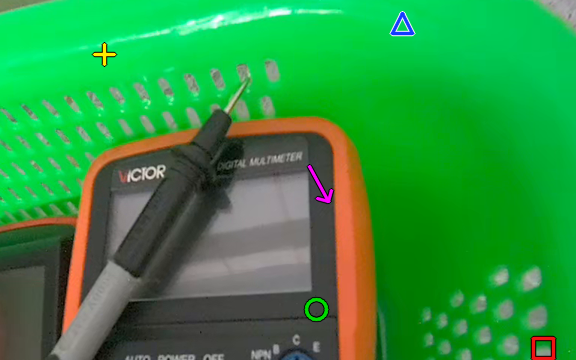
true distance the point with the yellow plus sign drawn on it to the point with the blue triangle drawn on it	71 millimetres
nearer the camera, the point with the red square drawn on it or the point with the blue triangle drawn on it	The point with the red square drawn on it
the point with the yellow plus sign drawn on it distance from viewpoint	129 millimetres
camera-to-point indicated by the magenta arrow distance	122 millimetres
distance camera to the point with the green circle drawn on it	111 millimetres
